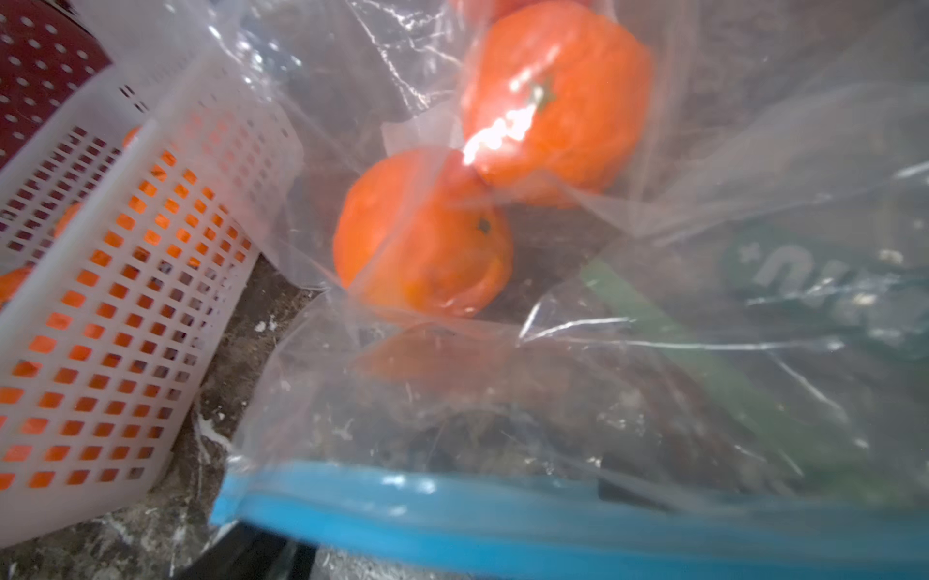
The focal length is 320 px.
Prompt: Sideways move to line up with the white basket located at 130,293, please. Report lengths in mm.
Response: With respect to the gripper tips, the lateral displacement of the white basket located at 130,293 is 182 mm to the left.

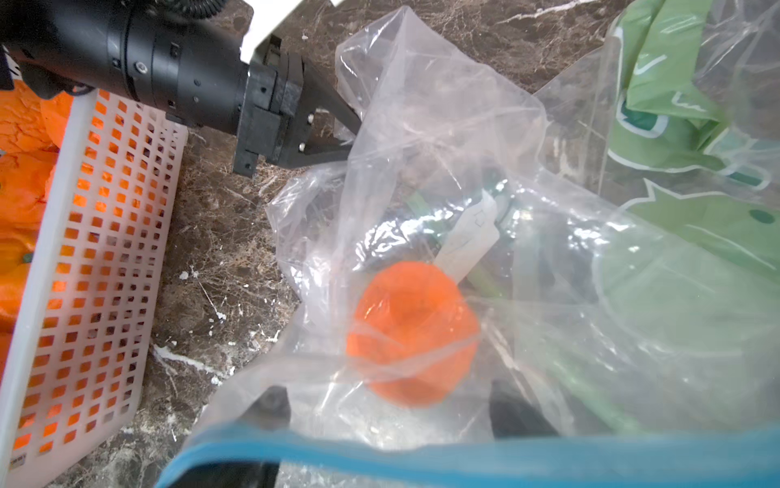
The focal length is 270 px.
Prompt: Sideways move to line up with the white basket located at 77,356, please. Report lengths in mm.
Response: With respect to the gripper tips, the lateral displacement of the white basket located at 77,356 is 218 mm to the left.

